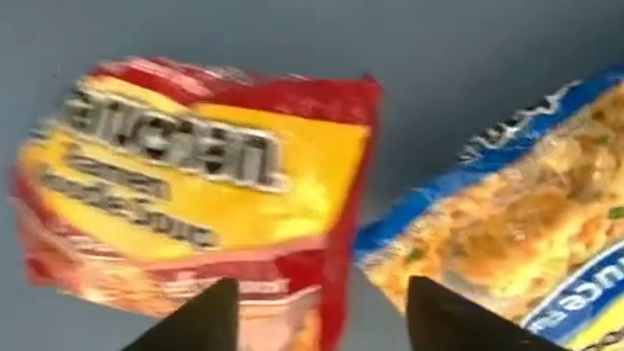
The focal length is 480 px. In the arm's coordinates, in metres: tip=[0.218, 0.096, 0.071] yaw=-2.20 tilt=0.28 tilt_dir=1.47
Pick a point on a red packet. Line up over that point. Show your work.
Red packet: at (207, 211)
Where the gripper would land: (351, 243)
Offset right in the image ≈ -0.038 m
Offset up in the image ≈ 0.010 m
Image right, in the arm's axes = (cos(yaw), sin(yaw)) = (cos(-2.20), sin(-2.20)) = (-0.589, -0.808)
Image up, in the arm's axes = (-sin(yaw), cos(yaw)) = (0.808, -0.589)
Move = offset right × image right + offset up × image up = -0.038 × (-0.589, -0.808) + 0.010 × (0.808, -0.589) = (0.030, 0.025) m
Target = tip + move = (0.218, 0.096) + (0.030, 0.025) = (0.248, 0.121) m
Distance to move = √(0.030² + 0.025²) = 0.039 m
Lined up before the move (within 0.02 m)? 0.039 ≥ 0.02, so no
